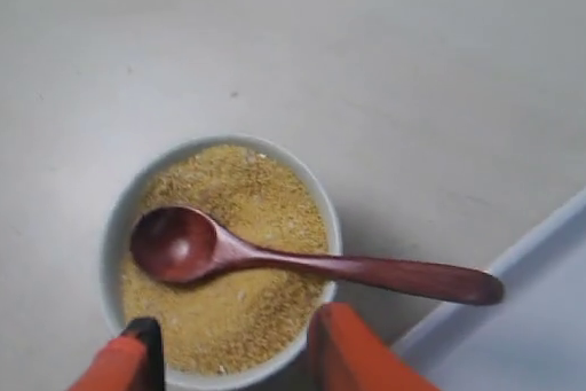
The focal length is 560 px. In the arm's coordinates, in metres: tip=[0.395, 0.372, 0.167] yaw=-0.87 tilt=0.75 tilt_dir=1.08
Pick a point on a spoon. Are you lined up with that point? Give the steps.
Spoon: pixel (327, 264)
Going straight down, the gripper lands at: (347, 386)
Gap right in the image ≈ 0.001 m
Gap up in the image ≈ 0.048 m
Image right, in the arm's axes = (cos(yaw), sin(yaw)) = (cos(-0.87), sin(-0.87)) = (0.645, -0.764)
Image up, in the arm's axes = (-sin(yaw), cos(yaw)) = (0.764, 0.645)
Move = gap right × image right + gap up × image up = 0.001 × (0.645, -0.764) + 0.048 × (0.764, 0.645) = (0.037, 0.030) m
Goal = tip + move = (0.395, 0.372) + (0.037, 0.030) = (0.432, 0.402) m
Distance to move = √(0.037² + 0.030²) = 0.048 m
Lined up (within 0.02 m)? 0.048 ≥ 0.02, so no
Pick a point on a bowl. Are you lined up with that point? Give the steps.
Bowl: pixel (115, 240)
Going straight down, the gripper lands at: (347, 386)
Gap right in the image ≈ -0.109 m
Gap up in the image ≈ 0.068 m
Image right, in the arm's axes = (cos(yaw), sin(yaw)) = (cos(-0.87), sin(-0.87)) = (0.645, -0.764)
Image up, in the arm's axes = (-sin(yaw), cos(yaw)) = (0.764, 0.645)
Move = gap right × image right + gap up × image up = -0.109 × (0.645, -0.764) + 0.068 × (0.764, 0.645) = (-0.018, 0.127) m
Goal = tip + move = (0.395, 0.372) + (-0.018, 0.127) = (0.377, 0.499) m
Distance to move = √((-0.018)² + 0.127²) = 0.128 m
Lined up (within 0.02 m)? 0.128 ≥ 0.02, so no
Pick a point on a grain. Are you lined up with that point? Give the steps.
Grain: pixel (260, 198)
Going straight down, the gripper lands at: (347, 386)
Gap right in the image ≈ -0.033 m
Gap up in the image ≈ 0.087 m
Image right, in the arm's axes = (cos(yaw), sin(yaw)) = (cos(-0.87), sin(-0.87)) = (0.645, -0.764)
Image up, in the arm's axes = (-sin(yaw), cos(yaw)) = (0.764, 0.645)
Move = gap right × image right + gap up × image up = -0.033 × (0.645, -0.764) + 0.087 × (0.764, 0.645) = (0.045, 0.081) m
Goal = tip + move = (0.395, 0.372) + (0.045, 0.081) = (0.440, 0.453) m
Distance to move = √(0.045² + 0.081²) = 0.093 m
Lined up (within 0.02 m)? 0.093 ≥ 0.02, so no
